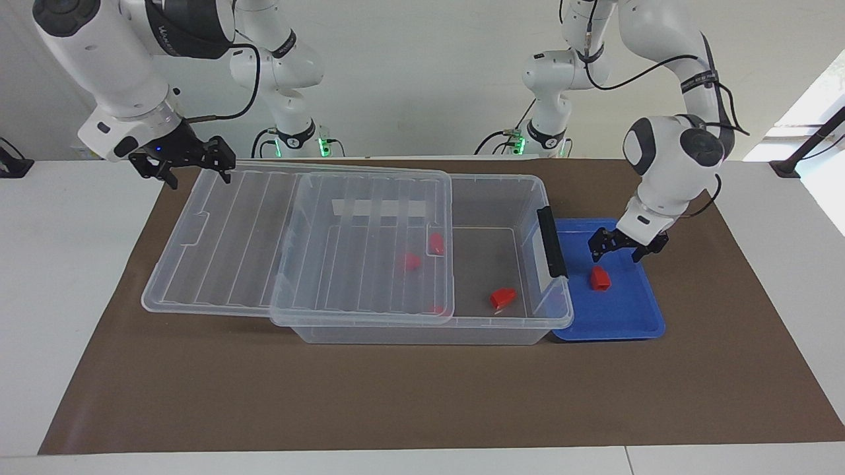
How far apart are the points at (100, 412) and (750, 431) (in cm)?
130.6
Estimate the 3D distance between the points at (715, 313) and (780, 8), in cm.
136.2
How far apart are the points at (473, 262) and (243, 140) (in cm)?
142.9
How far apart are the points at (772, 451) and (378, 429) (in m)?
0.78
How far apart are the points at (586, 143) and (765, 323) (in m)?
1.28
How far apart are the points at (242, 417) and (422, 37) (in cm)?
141.5
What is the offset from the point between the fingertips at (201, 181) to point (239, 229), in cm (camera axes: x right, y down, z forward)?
1.9, 8.6, 11.3
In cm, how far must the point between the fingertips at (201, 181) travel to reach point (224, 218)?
15.2
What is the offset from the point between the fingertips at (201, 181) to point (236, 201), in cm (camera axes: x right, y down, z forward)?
-1.1, 2.2, 16.0
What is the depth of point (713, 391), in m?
0.86
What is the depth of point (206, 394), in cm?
83.7
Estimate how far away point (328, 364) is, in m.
0.88
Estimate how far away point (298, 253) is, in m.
0.84
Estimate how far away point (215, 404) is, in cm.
82.5
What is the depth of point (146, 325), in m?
0.92
